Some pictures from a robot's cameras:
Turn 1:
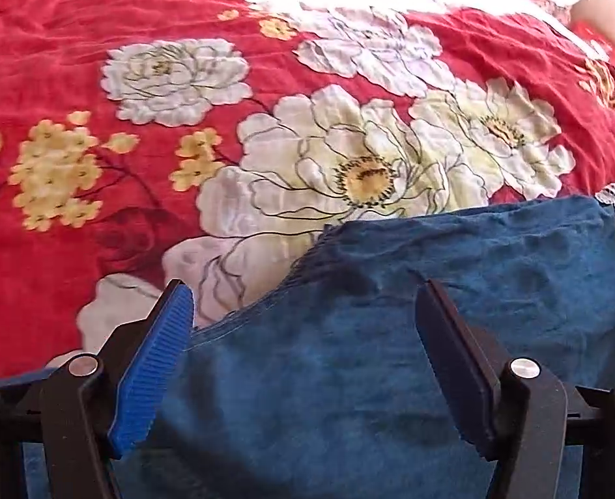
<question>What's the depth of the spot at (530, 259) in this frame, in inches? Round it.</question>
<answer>8 in.</answer>
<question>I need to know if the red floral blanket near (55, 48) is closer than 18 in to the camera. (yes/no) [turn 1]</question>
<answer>Yes.</answer>
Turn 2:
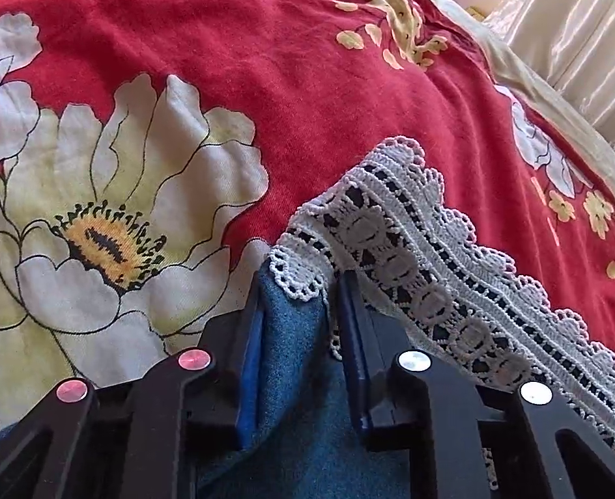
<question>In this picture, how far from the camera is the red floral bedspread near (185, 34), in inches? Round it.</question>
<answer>7 in.</answer>
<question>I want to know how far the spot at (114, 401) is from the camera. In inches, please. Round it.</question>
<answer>3 in.</answer>
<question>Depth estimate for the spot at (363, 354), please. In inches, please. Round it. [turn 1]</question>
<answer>7 in.</answer>
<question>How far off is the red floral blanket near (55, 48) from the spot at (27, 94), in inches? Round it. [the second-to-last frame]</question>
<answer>4 in.</answer>
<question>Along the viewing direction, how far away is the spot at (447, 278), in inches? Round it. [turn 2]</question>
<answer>5 in.</answer>
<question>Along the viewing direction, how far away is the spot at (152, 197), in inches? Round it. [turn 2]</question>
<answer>6 in.</answer>
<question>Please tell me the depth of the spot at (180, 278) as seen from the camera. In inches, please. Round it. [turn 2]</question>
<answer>5 in.</answer>
